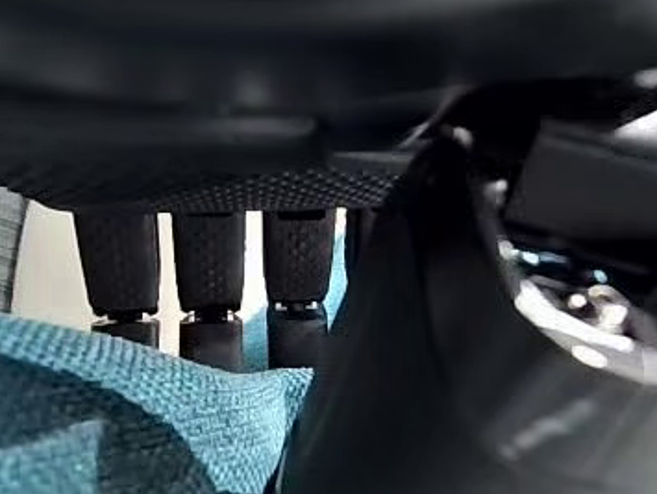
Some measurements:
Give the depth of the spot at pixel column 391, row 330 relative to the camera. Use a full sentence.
The camera sees the spot at pixel column 391, row 330 at a depth of 65 millimetres.

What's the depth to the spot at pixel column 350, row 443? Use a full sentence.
The spot at pixel column 350, row 443 has a depth from the camera of 70 millimetres.

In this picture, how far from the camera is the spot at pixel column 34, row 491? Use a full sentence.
The distance from the camera to the spot at pixel column 34, row 491 comes out to 71 millimetres.

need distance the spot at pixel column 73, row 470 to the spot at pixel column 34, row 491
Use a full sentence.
distance from the spot at pixel column 73, row 470 to the spot at pixel column 34, row 491 is roughly 6 millimetres

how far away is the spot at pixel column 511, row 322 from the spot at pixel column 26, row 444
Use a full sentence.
A straight line from the spot at pixel column 26, row 444 to the spot at pixel column 511, row 322 would be 65 millimetres long.

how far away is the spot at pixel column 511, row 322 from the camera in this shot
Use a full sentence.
From the look of it, the spot at pixel column 511, row 322 is 56 millimetres from the camera.

